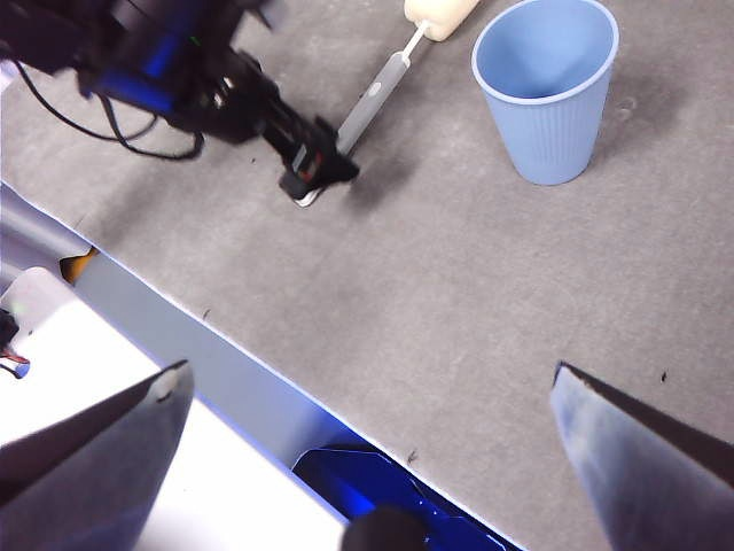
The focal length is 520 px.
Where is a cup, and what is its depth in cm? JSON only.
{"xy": [544, 54], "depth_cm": 35.0}
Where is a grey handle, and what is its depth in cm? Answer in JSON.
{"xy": [396, 68], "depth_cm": 46.1}
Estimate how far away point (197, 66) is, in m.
0.32
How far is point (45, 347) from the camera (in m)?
0.50
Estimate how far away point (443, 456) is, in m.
0.34
